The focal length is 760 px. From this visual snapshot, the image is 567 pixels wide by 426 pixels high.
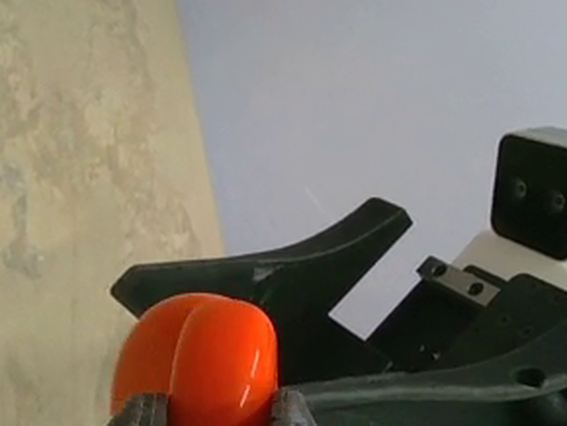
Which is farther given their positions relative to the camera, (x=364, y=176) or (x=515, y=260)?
(x=364, y=176)

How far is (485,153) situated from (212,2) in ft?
0.928

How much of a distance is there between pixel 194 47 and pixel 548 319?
1.774ft

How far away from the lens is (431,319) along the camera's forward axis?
28.4cm

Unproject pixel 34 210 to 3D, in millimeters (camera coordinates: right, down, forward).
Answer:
(-127, -1, 384)

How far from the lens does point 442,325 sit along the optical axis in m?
0.280

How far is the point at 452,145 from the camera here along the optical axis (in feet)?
2.288

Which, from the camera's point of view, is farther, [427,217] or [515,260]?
[427,217]

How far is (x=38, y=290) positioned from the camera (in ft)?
1.227

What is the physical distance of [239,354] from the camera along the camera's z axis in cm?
14.0

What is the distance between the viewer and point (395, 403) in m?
0.186

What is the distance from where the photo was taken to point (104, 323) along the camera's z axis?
0.441 meters

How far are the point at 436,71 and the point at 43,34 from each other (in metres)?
0.376

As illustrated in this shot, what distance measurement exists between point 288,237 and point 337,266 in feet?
1.455

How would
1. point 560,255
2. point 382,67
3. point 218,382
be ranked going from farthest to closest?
point 382,67 > point 560,255 > point 218,382

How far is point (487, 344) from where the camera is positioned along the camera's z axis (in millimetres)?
243

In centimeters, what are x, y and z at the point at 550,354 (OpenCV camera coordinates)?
(7.2, 3.9, 20.6)

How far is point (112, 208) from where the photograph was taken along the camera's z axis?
1.574ft

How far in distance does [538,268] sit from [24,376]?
23.2cm

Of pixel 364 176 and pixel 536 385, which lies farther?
pixel 364 176

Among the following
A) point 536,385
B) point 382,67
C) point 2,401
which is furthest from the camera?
point 382,67

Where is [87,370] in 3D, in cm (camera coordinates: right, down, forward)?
(-10.8, 8.7, 40.9)

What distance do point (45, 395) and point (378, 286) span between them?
0.419 meters
